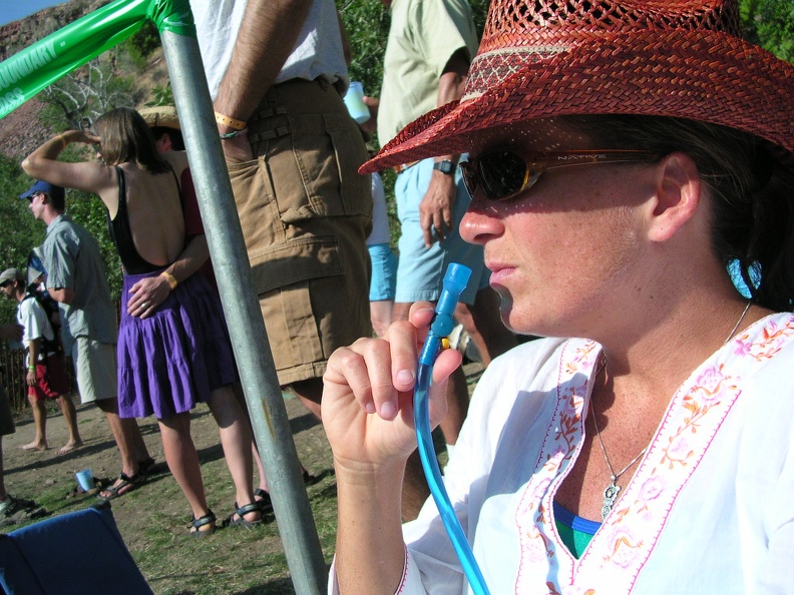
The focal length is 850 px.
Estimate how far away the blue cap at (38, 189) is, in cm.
475.0
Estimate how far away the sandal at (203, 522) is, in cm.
337.0
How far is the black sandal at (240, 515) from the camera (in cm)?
342.0
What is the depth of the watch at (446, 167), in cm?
235.0
